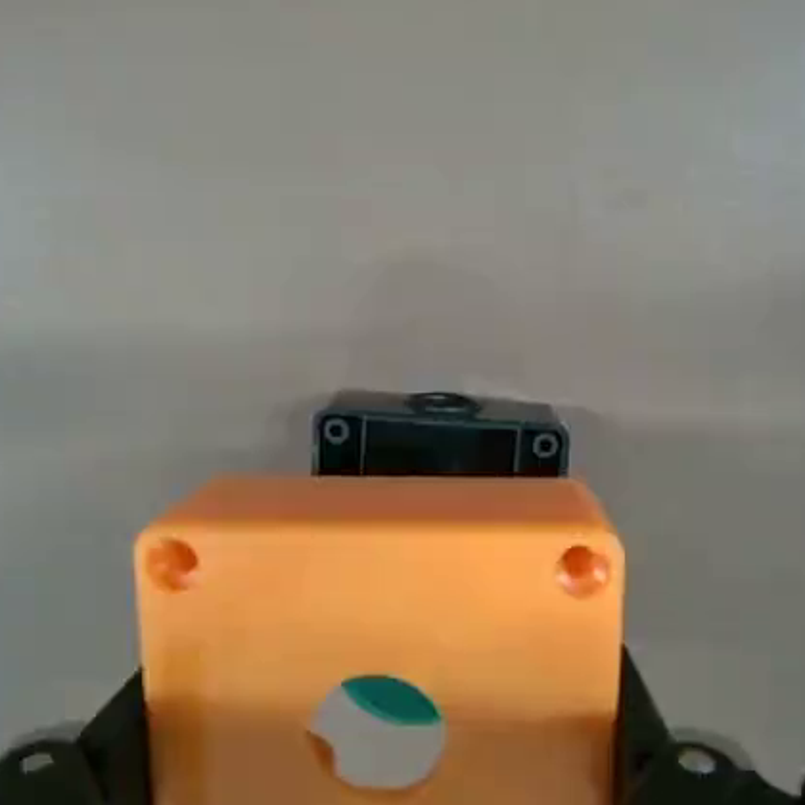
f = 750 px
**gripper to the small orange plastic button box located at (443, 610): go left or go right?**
right

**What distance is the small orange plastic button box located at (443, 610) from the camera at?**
4.5 inches

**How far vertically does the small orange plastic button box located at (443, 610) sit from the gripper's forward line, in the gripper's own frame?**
up: 1.1 inches

